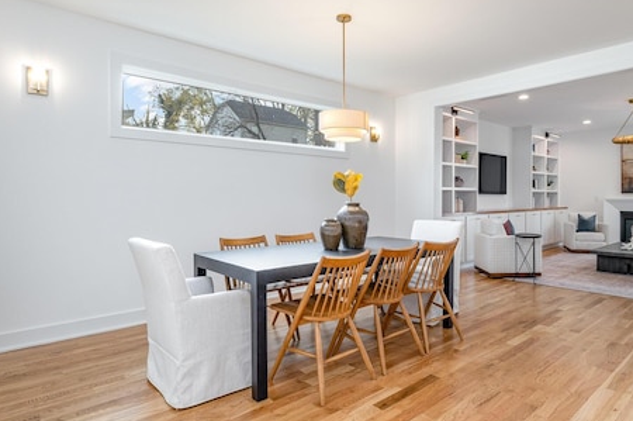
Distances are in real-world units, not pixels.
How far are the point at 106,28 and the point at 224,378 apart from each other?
10.3 feet

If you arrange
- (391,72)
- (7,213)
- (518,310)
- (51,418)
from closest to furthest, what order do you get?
(51,418) → (7,213) → (518,310) → (391,72)

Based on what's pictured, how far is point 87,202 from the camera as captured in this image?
12.6 feet

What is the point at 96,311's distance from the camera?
3.90 metres

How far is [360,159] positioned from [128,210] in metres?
3.11

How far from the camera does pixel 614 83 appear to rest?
556 centimetres

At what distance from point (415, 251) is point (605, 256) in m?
4.87

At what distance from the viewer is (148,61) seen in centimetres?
412

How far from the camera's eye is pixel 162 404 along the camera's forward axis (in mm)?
2564

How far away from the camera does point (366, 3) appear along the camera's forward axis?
3358 millimetres

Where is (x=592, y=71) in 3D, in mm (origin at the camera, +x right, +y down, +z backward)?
(2899, -1459, -4325)

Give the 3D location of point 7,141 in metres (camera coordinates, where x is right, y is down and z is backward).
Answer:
(-2.36, -0.54, -3.48)

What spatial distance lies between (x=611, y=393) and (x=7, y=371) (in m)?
3.82

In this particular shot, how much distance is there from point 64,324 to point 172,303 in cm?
183

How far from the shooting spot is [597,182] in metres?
9.41

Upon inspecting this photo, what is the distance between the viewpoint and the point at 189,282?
3052 millimetres

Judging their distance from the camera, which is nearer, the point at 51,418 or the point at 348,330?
the point at 51,418

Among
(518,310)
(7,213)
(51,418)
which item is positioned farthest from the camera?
(518,310)

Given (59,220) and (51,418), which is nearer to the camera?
(51,418)

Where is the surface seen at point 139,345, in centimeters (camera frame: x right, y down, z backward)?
(-136, 105, -355)

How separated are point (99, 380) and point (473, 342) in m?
2.66

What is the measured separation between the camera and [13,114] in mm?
3493

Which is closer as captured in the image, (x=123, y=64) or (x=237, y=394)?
(x=237, y=394)
